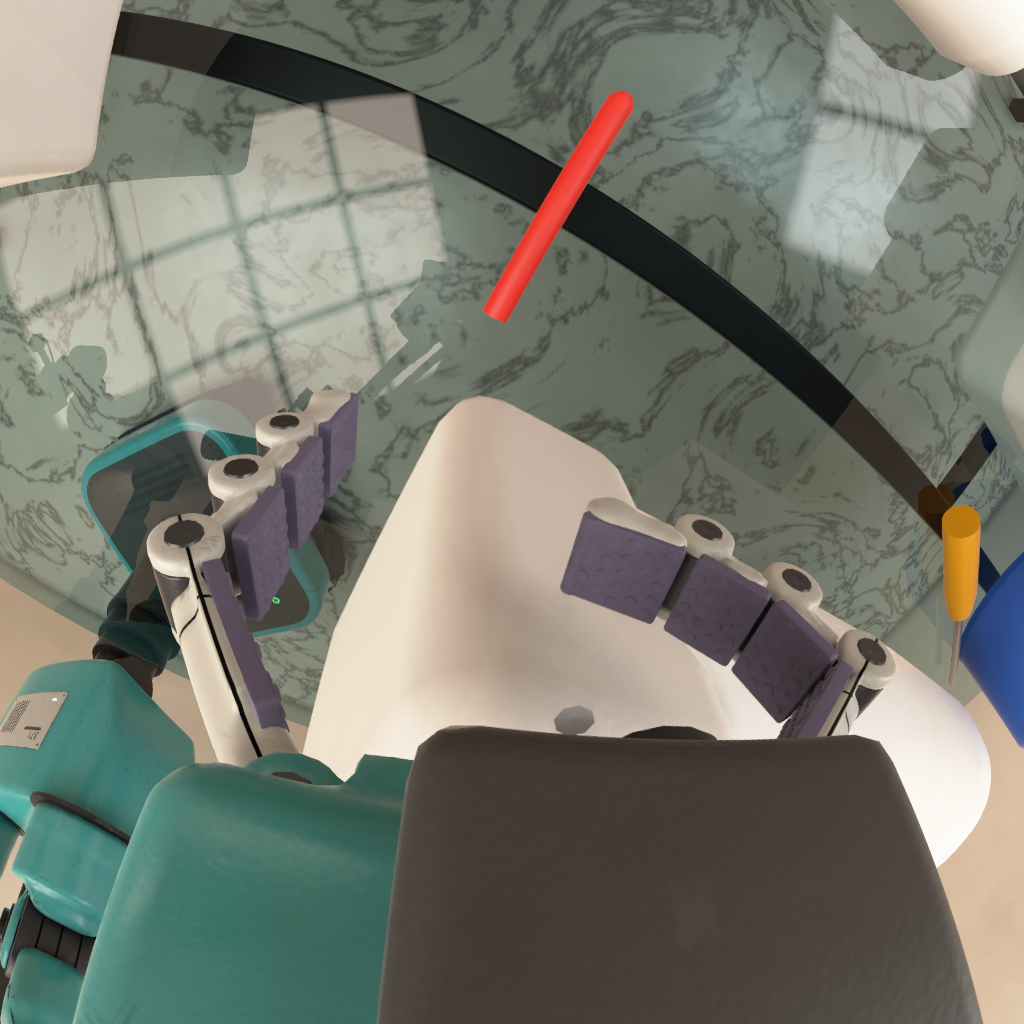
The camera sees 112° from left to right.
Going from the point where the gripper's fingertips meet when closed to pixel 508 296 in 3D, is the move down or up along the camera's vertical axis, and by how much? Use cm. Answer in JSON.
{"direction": "up", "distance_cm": 10.9}

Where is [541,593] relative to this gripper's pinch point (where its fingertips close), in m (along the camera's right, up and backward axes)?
(0.006, -0.040, -0.018)

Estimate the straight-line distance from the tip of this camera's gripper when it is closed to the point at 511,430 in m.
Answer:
0.126

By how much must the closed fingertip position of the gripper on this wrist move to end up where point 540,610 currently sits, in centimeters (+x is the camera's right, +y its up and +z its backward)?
(0.6, -4.4, -1.0)

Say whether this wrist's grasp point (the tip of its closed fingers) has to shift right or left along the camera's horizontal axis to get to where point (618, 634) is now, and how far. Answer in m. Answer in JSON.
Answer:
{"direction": "right", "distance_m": 0.033}

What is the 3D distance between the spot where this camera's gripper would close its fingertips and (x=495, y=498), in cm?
6.0

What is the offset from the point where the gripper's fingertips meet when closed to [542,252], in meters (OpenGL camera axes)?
(0.014, 0.132, -0.119)

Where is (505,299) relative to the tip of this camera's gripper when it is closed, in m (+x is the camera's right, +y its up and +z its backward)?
(-0.007, 0.107, -0.131)

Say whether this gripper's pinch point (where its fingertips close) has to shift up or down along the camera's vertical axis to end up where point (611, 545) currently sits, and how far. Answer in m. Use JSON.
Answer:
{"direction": "down", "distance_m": 0.021}

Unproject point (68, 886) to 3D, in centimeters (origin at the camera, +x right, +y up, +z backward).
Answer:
(-44.2, -37.3, -28.7)

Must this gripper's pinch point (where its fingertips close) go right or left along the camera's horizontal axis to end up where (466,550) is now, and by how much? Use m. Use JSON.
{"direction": "left", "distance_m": 0.019}

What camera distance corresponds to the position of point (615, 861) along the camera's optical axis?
1.9 cm

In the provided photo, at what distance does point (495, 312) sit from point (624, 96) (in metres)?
0.149

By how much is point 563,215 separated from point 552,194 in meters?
0.014

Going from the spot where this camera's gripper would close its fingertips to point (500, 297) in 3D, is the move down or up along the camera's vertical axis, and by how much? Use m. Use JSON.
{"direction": "up", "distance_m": 0.108}

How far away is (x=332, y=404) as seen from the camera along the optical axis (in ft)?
0.437

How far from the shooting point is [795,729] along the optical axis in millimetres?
74

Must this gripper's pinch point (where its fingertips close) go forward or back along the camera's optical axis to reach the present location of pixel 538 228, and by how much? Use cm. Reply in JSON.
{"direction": "forward", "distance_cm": 11.0}

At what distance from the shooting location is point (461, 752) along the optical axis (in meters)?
0.023
